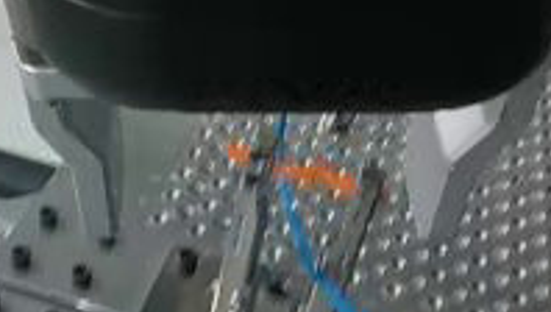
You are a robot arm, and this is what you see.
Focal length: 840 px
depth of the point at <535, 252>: 45.7 centimetres
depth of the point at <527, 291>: 43.2 centimetres
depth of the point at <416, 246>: 44.1 centimetres
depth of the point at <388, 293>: 41.1 centimetres
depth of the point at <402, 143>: 51.6 centimetres
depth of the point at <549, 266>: 45.0 centimetres
